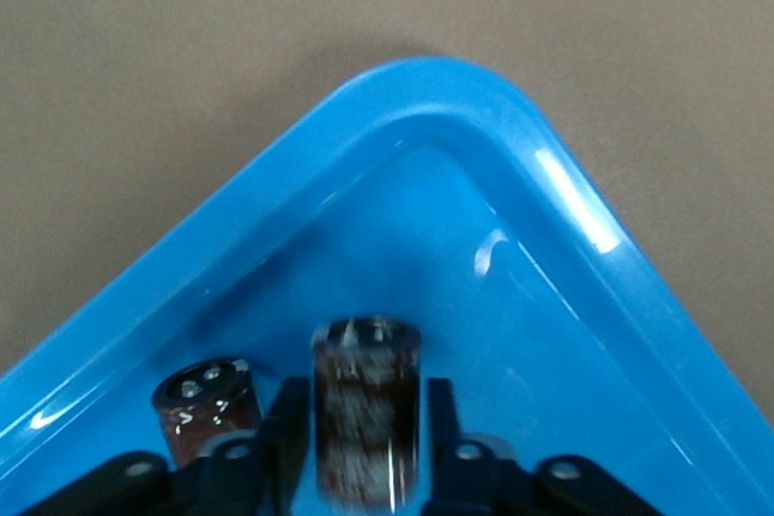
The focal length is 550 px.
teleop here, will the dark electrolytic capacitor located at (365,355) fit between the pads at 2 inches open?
yes
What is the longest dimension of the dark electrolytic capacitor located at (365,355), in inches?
around 1.9 inches
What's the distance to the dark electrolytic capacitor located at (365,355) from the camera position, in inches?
around 5.2 inches
